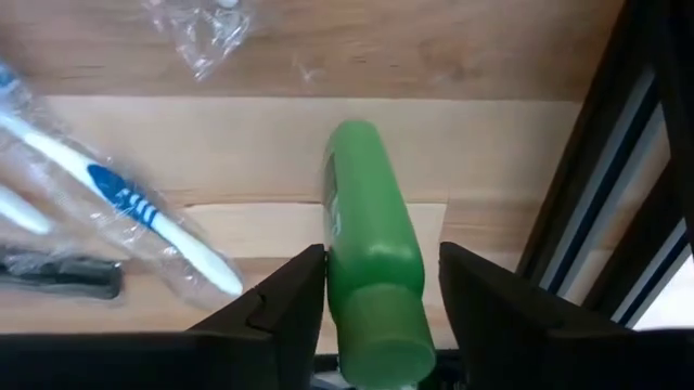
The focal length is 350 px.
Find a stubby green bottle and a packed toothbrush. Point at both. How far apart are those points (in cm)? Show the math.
Stubby green bottle: pixel (369, 249), depth ≈ 8.6 cm
Packed toothbrush: pixel (142, 206), depth ≈ 15.4 cm
Gap across the image ≈ 9.7 cm
Depth gap = 15.4 − 8.6 = 6.8 cm
Distance = √(gap across the image² + depth gap²) = √(9.7² + 6.8²) = 11.8 cm
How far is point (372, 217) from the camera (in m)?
0.094
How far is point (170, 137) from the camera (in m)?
0.148
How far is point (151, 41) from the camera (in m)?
0.125
